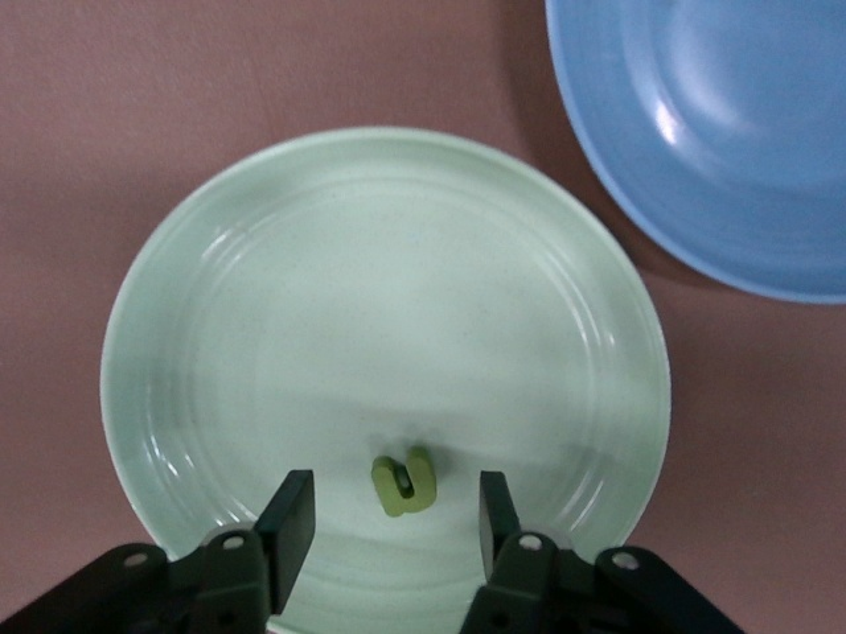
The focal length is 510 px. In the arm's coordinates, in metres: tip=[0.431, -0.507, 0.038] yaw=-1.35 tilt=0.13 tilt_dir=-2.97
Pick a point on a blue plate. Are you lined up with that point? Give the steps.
Blue plate: at (706, 105)
Spot straight below the gripper: (401, 459)
Gap right in the image ≈ 0.107 m
Gap up in the image ≈ 0.129 m
Image right, in the arm's axes = (cos(yaw), sin(yaw)) = (cos(-1.35), sin(-1.35)) = (0.219, -0.976)
Image up, in the arm's axes = (-sin(yaw), cos(yaw)) = (0.976, 0.219)
Move = gap right × image right + gap up × image up = 0.107 × (0.219, -0.976) + 0.129 × (0.976, 0.219) = (0.149, -0.076) m
Target = tip + move = (0.431, -0.507) + (0.149, -0.076) = (0.580, -0.583) m
Distance to move = √(0.149² + (-0.076)²) = 0.167 m
Lined up (within 0.02 m)? 0.167 ≥ 0.02, so no
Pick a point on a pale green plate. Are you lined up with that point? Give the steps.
Pale green plate: at (365, 293)
Spot straight below the gripper: (401, 459)
Gap right in the image ≈ -0.011 m
Gap up in the image ≈ 0.066 m
Image right, in the arm's axes = (cos(yaw), sin(yaw)) = (cos(-1.35), sin(-1.35)) = (0.219, -0.976)
Image up, in the arm's axes = (-sin(yaw), cos(yaw)) = (0.976, 0.219)
Move = gap right × image right + gap up × image up = -0.011 × (0.219, -0.976) + 0.066 × (0.976, 0.219) = (0.062, 0.025) m
Target = tip + move = (0.431, -0.507) + (0.062, 0.025) = (0.493, -0.482) m
Distance to move = √(0.062² + 0.025²) = 0.067 m
Lined up (within 0.02 m)? 0.067 ≥ 0.02, so no
